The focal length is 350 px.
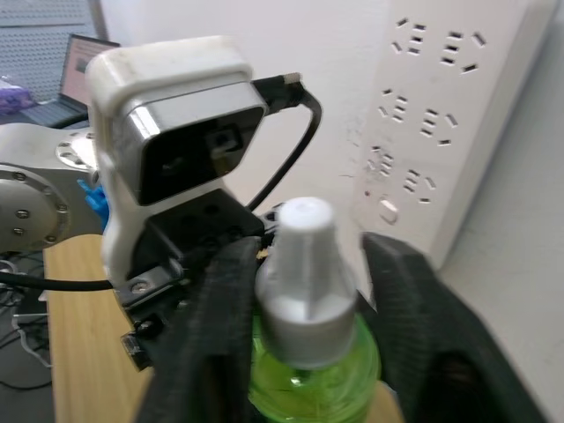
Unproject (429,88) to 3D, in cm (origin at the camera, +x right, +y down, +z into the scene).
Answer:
(9.1, -7.5, 20.9)

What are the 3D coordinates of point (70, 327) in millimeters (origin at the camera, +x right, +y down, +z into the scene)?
(-262, 145, 425)

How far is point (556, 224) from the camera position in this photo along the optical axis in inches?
8.02

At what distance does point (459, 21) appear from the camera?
0.184 metres

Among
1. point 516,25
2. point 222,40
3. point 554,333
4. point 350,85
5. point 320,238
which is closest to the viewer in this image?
point 320,238

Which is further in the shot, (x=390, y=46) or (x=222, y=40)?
(x=390, y=46)

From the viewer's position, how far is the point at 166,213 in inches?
5.23

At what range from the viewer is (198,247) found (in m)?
0.125

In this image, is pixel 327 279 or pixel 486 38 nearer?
pixel 327 279

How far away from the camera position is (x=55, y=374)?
0.378 m

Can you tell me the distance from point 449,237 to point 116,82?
0.725ft

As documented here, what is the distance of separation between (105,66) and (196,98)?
0.024m

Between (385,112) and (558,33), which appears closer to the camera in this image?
(558,33)

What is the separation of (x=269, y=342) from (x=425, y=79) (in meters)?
0.191

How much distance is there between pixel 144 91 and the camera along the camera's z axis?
91 millimetres

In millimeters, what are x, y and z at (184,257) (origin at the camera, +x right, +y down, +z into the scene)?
(-34, 16, 121)

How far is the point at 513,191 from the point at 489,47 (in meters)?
0.092

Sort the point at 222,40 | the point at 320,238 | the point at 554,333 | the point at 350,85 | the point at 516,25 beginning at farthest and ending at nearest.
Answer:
the point at 350,85, the point at 554,333, the point at 516,25, the point at 222,40, the point at 320,238

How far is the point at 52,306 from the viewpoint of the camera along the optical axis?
1.487 feet

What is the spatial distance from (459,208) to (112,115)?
20.6cm

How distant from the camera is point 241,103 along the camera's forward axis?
4.01 inches

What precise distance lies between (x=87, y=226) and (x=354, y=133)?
0.743 feet

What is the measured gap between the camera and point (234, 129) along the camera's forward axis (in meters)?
0.109
